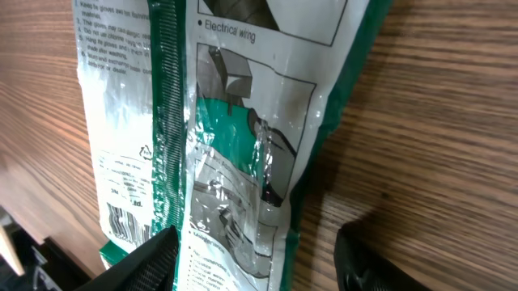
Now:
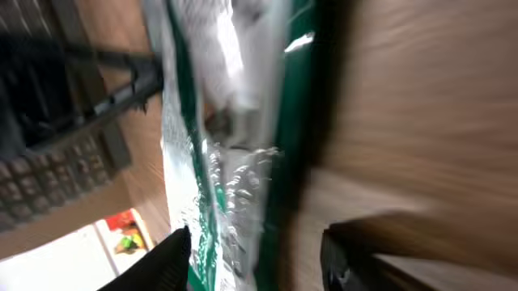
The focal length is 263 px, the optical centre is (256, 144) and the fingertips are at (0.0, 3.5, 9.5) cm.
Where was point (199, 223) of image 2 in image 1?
[152, 186]
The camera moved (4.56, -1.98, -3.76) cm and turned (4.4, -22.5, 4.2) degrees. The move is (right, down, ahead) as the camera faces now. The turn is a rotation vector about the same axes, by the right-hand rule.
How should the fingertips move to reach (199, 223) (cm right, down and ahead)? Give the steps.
Same point in image 1: (152, 186)
Lens distortion: small
Without the rotation = (152, 186) rotated by (-4.4, 22.5, -4.2) degrees = (263, 207)
Disparity in x = 263 - 199 = 64 px
Pixels from centre = 263 - 256 = 7 px
Depth = (focal length · move right - pixels from centre · move ahead) / disparity = (263 · 4.56 - 7 · (-3.76)) / 64 = (1199.28 - (-26.32)) / 64 = 1225.6 / 64 = 19.1 cm
Right of the camera = (x - centre x) · depth / focal length = (199 - 256) · 19.1 / 263 = -4.1 cm
Down from the camera = (y - centre y) · depth / focal length = (223 - 144) · 19.1 / 263 = 5.7 cm
Offset = (right, down, depth) - fingertips = (-4.1, 5.7, 19.1) - (0.0, 3.5, 9.5) = (-4.1, 2.2, 9.6) cm
Between the fingers? no
